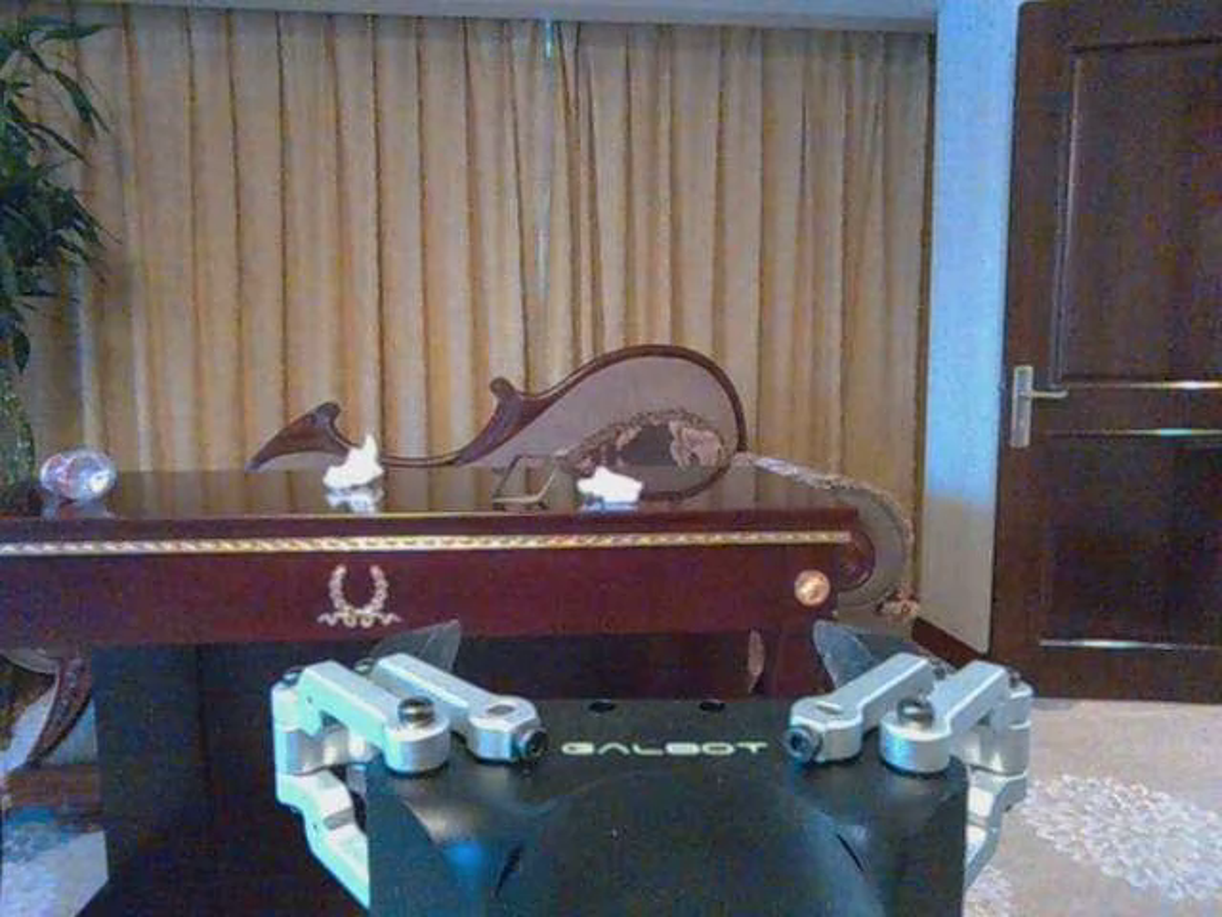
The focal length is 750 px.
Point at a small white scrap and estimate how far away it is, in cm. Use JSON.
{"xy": [604, 486], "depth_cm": 93.2}
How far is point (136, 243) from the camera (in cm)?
280.5
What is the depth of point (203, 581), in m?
0.859
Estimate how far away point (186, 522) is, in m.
0.848
